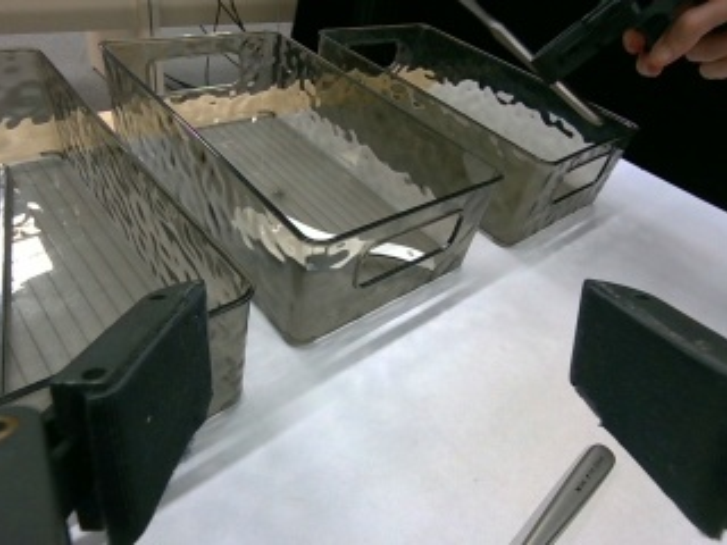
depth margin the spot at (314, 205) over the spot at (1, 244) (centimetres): 9.6
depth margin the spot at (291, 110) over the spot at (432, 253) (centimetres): 15.0
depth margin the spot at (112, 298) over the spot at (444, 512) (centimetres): 4.9
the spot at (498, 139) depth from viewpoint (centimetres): 35.5
